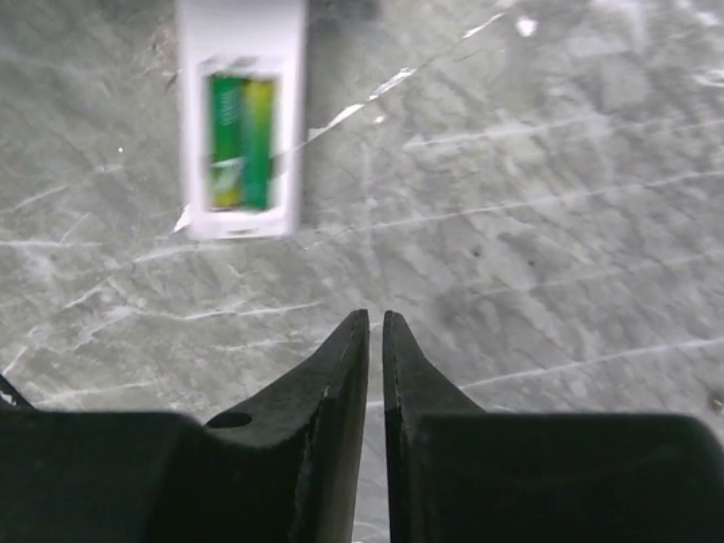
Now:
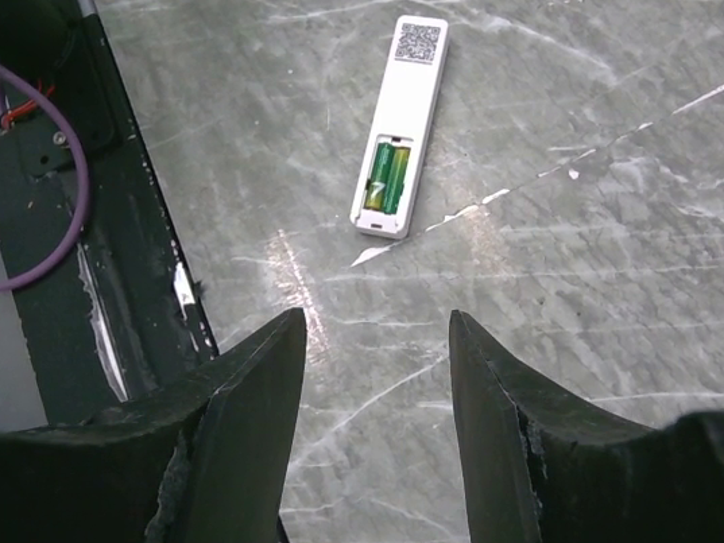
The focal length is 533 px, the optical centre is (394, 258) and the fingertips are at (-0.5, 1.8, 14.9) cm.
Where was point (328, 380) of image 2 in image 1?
[185, 396]
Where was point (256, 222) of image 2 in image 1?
out of view
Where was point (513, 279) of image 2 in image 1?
[432, 224]
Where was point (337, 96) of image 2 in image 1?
out of view
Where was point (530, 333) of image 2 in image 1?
[462, 298]
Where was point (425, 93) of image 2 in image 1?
out of view
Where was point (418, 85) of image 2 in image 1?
out of view
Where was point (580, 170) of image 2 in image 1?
[537, 17]
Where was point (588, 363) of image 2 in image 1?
[543, 326]
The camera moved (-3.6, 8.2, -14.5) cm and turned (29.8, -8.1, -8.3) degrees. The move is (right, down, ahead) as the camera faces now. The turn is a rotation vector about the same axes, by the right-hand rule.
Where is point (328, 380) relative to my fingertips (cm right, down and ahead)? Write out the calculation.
Same point in image 1: (185, 396)
Lens distortion: small
Without the rotation = (185, 396) rotated by (-29.8, 8.1, 8.3) degrees = (173, 715)
Parallax in y = 715 - 380 = 335 px
Pixels from centre = 715 - 258 = 457 px
Depth = (focal length · move down - pixels from centre · move ahead) / parallax = (533 · 8.2 - 457 · (-14.5)) / 335 = (4370.6 - (-6626.5)) / 335 = 10997.1 / 335 = 32.8 cm
Right of the camera = (x - centre x) · depth / focal length = (328 - 394) · 32.8 / 533 = -4.1 cm
Down from the camera = (y - centre y) · depth / focal length = (380 - 258) · 32.8 / 533 = 7.5 cm
From the fingertips = (right, down, depth) - fingertips = (-4.1, 7.5, 32.8) - (-0.5, 1.8, 14.9) = (-3.6, 5.7, 17.9) cm
If I closed now, would that point be between the fingertips? no
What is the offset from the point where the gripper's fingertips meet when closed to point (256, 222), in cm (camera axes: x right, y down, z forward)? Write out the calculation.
Same point in image 1: out of view, so can't triangulate
Estimated depth ≈ 35.7 cm
Right of the camera = (x - centre x) · depth / focal length = (256 - 394) · 35.7 / 533 = -9.2 cm
Down from the camera = (y - centre y) · depth / focal length = (222 - 258) · 35.7 / 533 = -2.4 cm
From the fingertips = (right, down, depth) - fingertips = (-9.2, -2.4, 35.7) - (-0.5, 1.8, 14.9) = (-8.7, -4.2, 20.8) cm
If I closed now, would that point be between the fingertips? no
